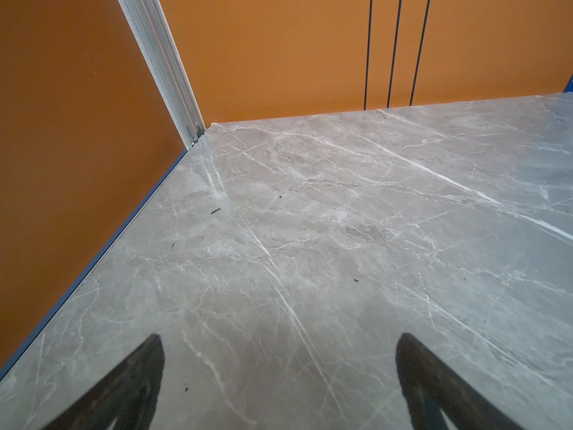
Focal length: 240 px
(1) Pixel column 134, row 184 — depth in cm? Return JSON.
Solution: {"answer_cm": 36.2}
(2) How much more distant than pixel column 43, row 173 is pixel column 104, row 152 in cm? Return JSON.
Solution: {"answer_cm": 6.9}
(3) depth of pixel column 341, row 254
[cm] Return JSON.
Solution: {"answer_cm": 21.5}
